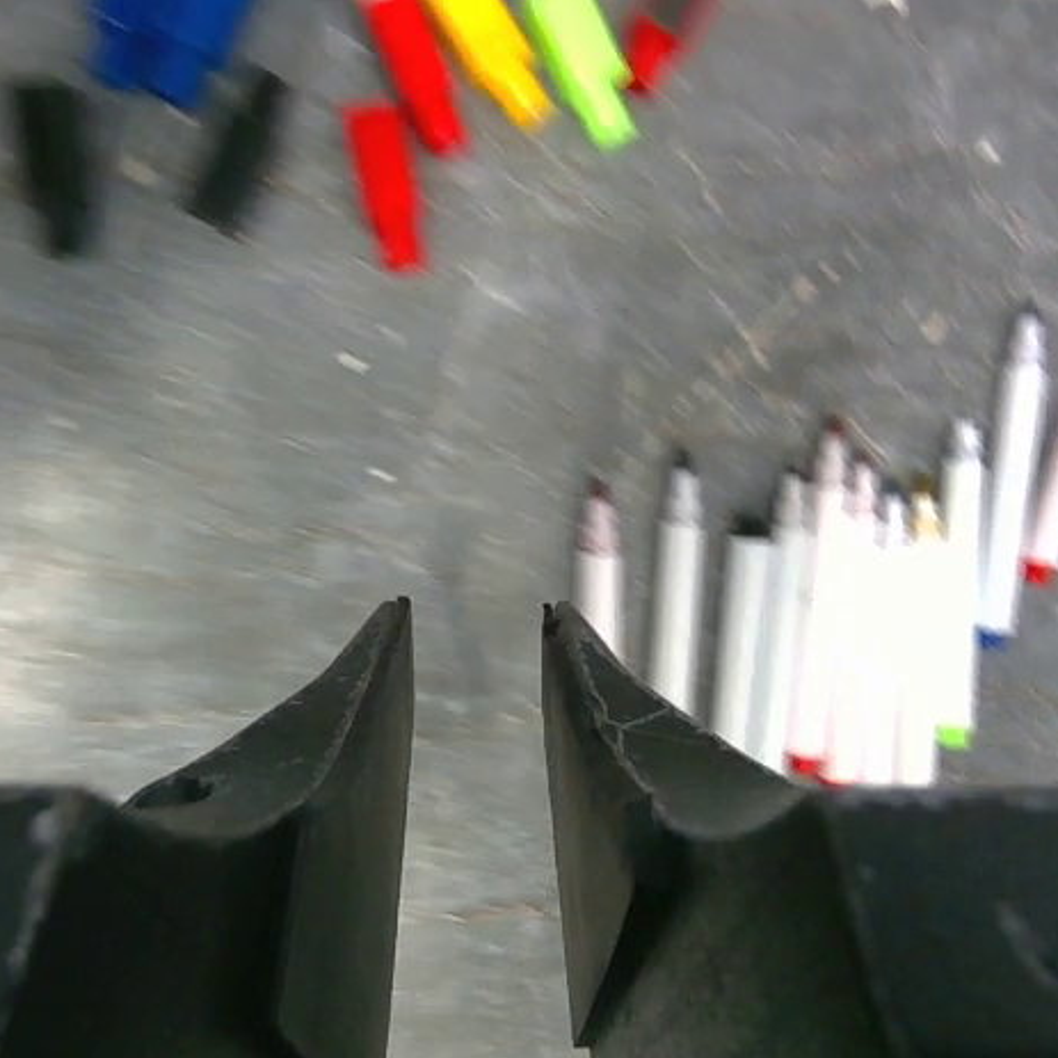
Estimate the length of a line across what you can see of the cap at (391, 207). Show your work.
Real size ≈ 3.4 cm
Opposite edges: (370, 102), (404, 270)
Size in the image = sqrt((404 - 370)^2 + (270 - 102)^2) = 171 px
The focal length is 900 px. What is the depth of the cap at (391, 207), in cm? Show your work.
Distance = focal length * real size / size in the image = 900 * 3.4 / 171 = 17.9 cm
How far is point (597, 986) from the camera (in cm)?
8.0
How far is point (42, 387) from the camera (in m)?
0.19
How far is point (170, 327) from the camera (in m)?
0.19
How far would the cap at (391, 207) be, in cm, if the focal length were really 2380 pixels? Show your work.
Distance = focal length * real size / size in the image = 2380 * 3.4 / 171 = 47.3 cm
